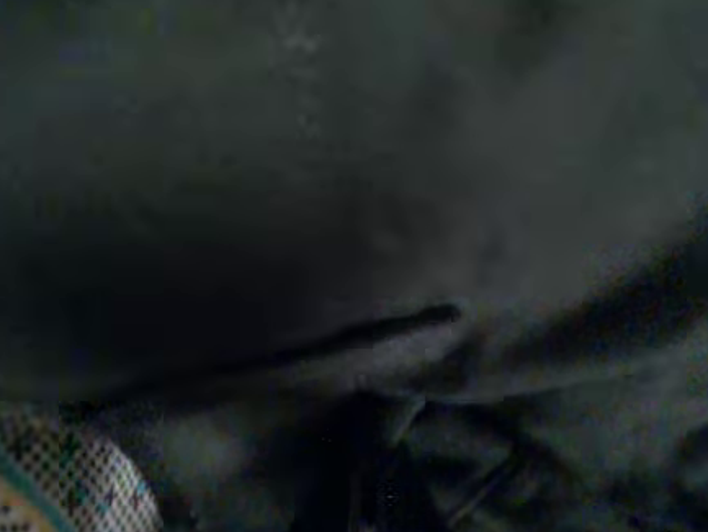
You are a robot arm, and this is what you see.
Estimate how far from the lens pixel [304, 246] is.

I'd say 9.0cm.

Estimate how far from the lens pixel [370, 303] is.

I'd say 9.5cm.

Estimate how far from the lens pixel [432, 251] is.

I'd say 9.5cm.

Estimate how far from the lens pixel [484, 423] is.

I'd say 10.8cm.

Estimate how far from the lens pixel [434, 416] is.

I'd say 10.5cm.

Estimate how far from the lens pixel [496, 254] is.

I'd say 9.7cm.

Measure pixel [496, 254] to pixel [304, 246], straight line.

3.5cm

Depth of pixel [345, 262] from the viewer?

Maybe 9.2cm.

